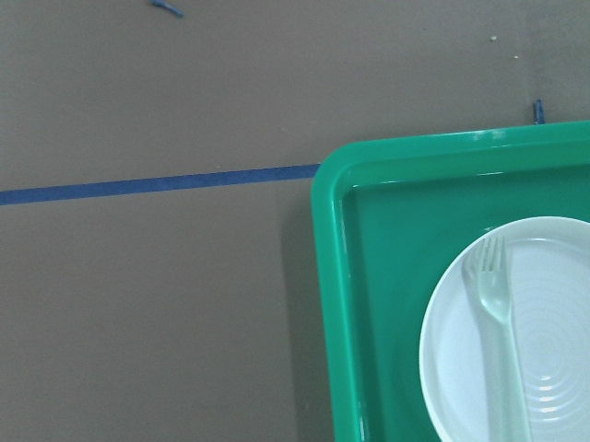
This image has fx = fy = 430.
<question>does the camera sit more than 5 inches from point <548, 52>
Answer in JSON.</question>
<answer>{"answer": true}</answer>
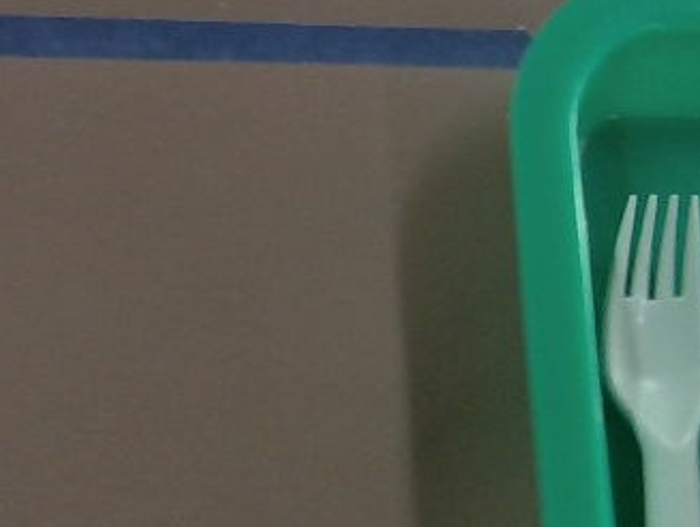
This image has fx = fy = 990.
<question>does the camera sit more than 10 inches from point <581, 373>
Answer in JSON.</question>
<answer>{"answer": false}</answer>
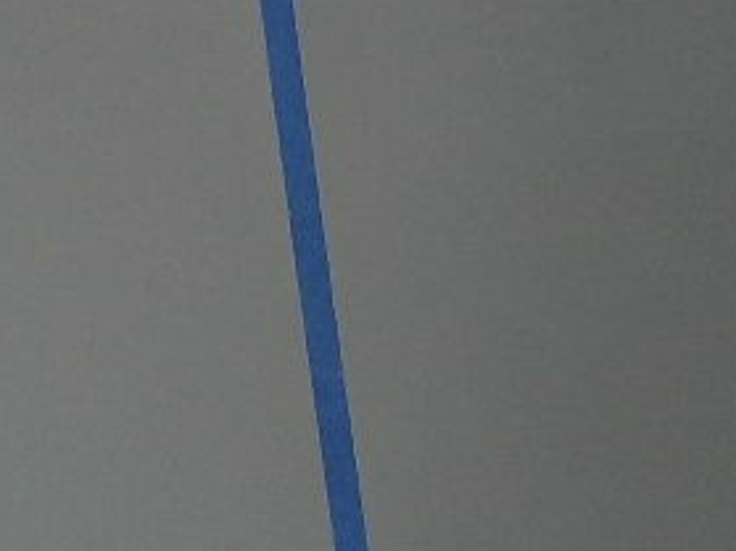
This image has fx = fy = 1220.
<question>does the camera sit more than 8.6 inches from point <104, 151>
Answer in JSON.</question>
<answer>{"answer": true}</answer>
